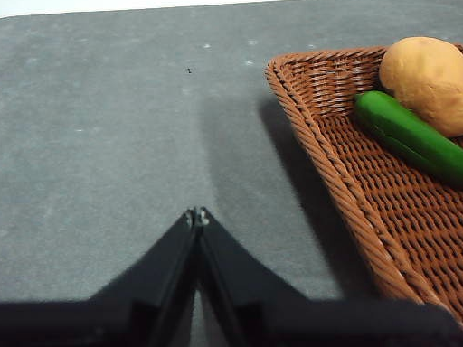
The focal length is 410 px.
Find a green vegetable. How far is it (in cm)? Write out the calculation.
Position in the image: (417, 139)
Edges: (406, 159), (429, 126)
Size in pixels = √((429 − 406)² + (159 − 126)²) = 40 px
True size ≈ 2.9 cm
Depth = focal length × true size / size in pixels = 410 × 2.9 / 40 = 29.7 cm
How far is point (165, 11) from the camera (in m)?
0.726
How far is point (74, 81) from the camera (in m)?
0.494
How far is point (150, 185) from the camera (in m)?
0.326
